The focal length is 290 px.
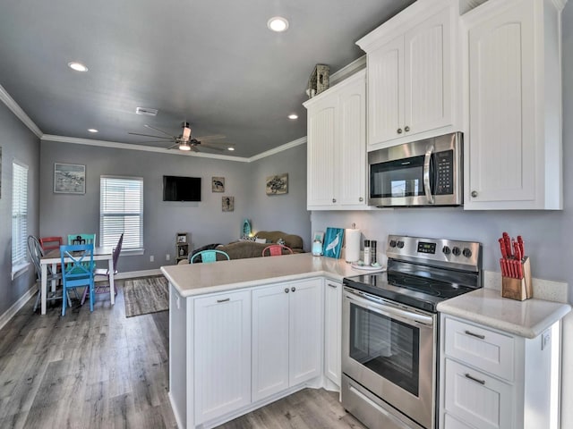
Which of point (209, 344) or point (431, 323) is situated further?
point (209, 344)

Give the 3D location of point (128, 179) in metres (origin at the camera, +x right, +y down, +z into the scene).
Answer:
(-3.30, -0.74, 5.98)

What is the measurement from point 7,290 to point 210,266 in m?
3.26

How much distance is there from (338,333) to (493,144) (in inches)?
61.5

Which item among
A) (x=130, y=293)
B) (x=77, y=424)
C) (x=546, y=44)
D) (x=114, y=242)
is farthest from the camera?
(x=114, y=242)

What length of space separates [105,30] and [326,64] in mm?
1872

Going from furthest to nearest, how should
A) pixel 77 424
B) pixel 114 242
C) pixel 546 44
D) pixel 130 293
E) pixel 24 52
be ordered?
1. pixel 114 242
2. pixel 130 293
3. pixel 24 52
4. pixel 77 424
5. pixel 546 44

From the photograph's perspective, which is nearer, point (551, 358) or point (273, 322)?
point (551, 358)

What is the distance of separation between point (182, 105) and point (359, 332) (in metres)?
3.49

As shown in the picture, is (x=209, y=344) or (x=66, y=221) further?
(x=66, y=221)

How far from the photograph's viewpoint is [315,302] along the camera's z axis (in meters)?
2.21

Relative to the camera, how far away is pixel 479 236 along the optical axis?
1812mm

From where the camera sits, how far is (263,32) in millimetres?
2258

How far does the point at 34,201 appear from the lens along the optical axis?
4.89 metres

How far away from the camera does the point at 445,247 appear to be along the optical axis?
1.94 m

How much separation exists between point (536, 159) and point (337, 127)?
148cm

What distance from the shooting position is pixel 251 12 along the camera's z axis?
2.03 metres

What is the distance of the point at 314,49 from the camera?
8.15 ft

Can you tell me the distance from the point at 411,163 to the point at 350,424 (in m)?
1.80

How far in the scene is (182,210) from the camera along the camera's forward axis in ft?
21.7

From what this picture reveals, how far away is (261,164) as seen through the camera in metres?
7.05

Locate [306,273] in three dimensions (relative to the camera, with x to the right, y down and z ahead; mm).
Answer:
(152, 442, 2156)

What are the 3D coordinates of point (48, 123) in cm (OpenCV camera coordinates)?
(-383, -146, 461)
